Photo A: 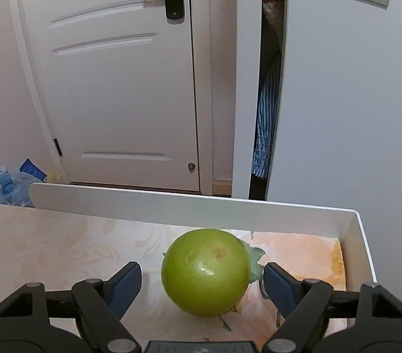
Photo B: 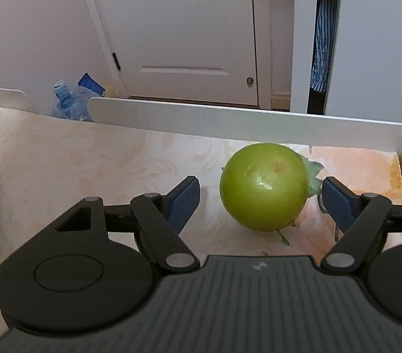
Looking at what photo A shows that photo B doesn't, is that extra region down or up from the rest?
Up
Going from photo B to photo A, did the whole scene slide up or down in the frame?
Down
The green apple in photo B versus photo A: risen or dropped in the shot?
Risen
